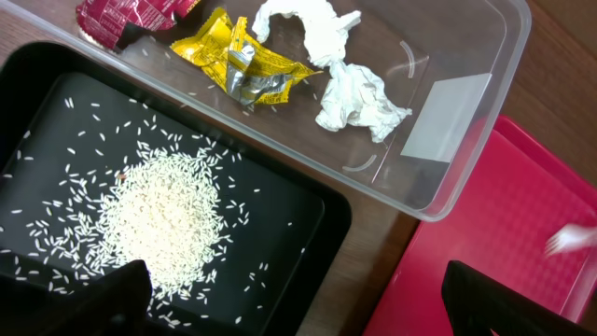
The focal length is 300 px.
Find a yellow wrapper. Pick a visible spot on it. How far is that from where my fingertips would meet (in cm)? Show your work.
Where the fingertips would meet: at (296, 276), depth ≈ 9.5 cm
Yellow wrapper: at (268, 69), depth ≈ 24.4 cm
Forward = object depth - fingertip depth = 24.4 - 9.5 = 14.9 cm
Right of the fingertips ≈ -2.4 cm
Down from the fingertips ≈ -11.4 cm
Total distance = sqrt(forward^2 + right^2 + down^2) = sqrt(14.9^2 + (-2.4)^2 + (-11.4)^2) = 18.9 cm
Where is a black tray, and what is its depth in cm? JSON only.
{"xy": [48, 74], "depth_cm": 22.0}
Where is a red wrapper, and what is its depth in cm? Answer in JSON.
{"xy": [104, 15], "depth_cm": 21.4}
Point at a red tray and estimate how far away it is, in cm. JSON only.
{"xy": [525, 196], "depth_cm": 37.5}
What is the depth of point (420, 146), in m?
0.275
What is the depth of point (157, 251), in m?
0.257
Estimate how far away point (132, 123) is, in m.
0.243
